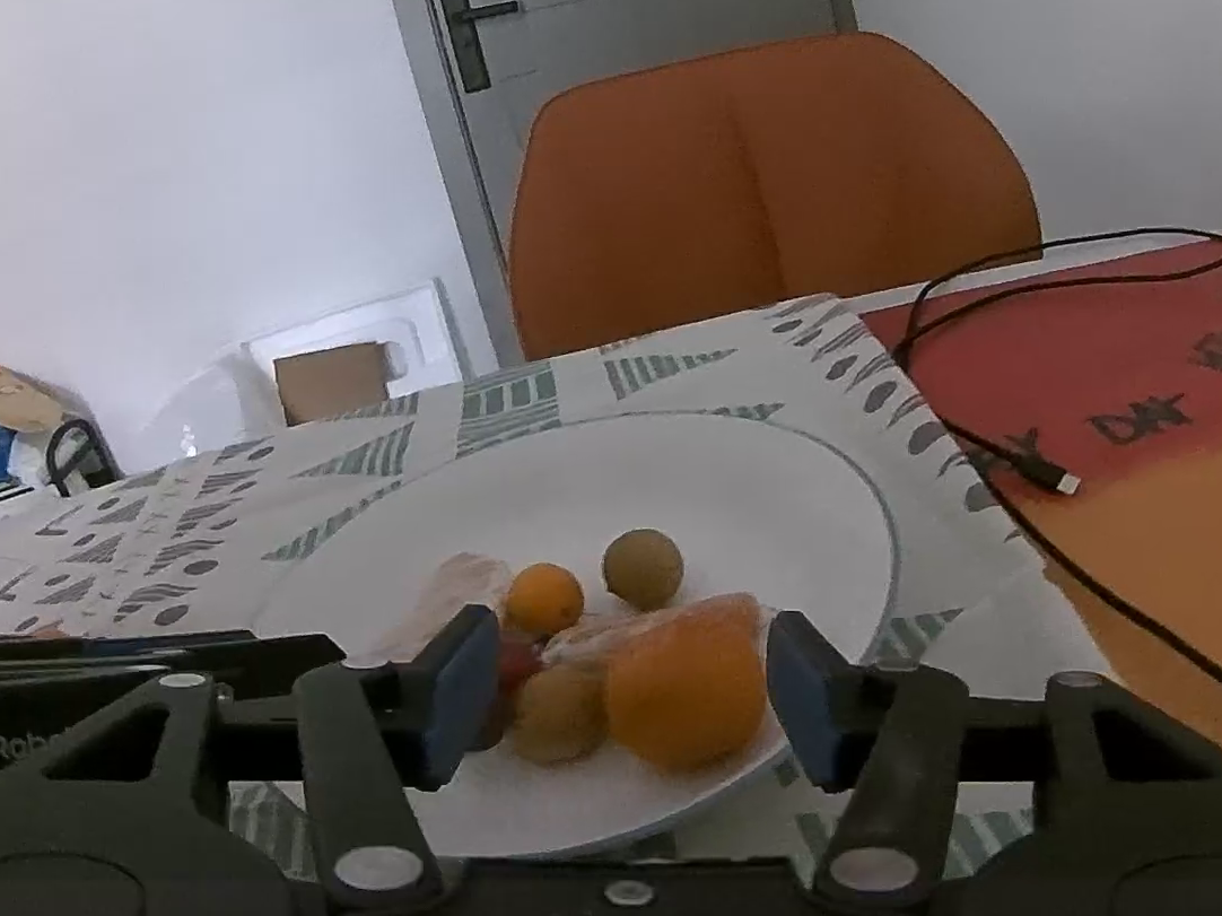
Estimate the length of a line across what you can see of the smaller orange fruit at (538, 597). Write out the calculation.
Physical size ≈ 2.4 cm
Opposite edges: (511, 584), (578, 617)
Apparent size = √((578 − 511)² + (617 − 584)²) = 75 px
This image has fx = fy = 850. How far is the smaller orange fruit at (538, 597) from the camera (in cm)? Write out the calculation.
Distance = focal length × physical size / apparent size = 850 × 2.4 / 75 = 27.2 cm
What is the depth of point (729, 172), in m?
0.733
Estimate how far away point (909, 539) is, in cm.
26.9
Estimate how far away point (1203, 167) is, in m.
0.695
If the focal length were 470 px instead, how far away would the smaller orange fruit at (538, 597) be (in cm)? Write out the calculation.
Distance = focal length × physical size / apparent size = 470 × 2.4 / 75 = 15.0 cm
